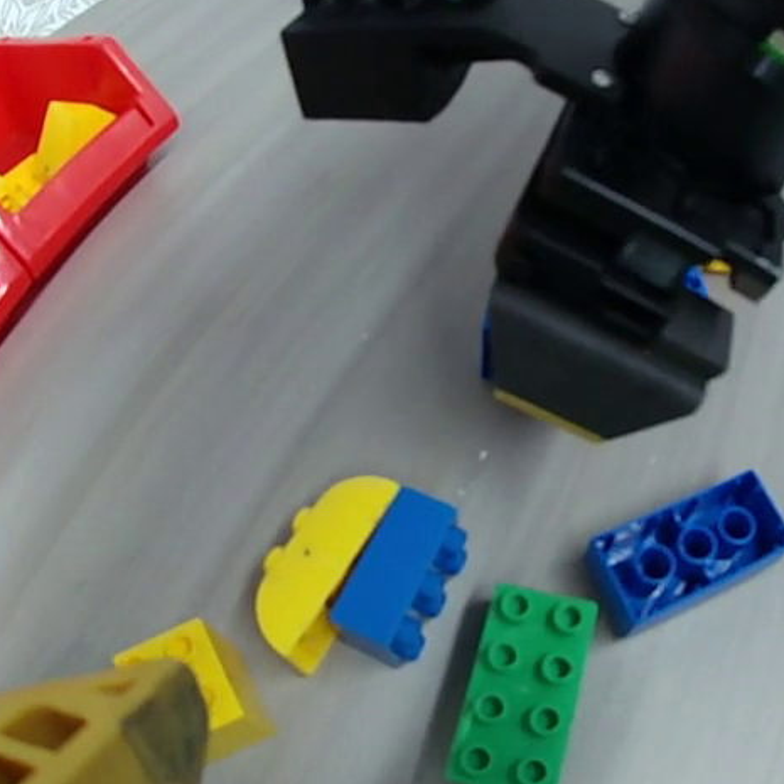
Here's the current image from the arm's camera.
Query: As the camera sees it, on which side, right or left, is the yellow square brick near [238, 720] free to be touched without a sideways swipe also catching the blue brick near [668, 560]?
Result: Left
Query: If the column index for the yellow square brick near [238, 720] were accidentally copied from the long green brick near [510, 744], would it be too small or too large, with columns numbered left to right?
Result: Too large
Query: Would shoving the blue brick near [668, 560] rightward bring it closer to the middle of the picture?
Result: No
